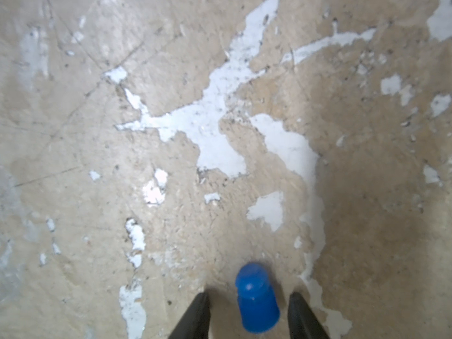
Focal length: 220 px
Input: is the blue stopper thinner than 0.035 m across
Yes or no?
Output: yes
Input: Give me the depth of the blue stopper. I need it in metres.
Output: roughly 0.087 m
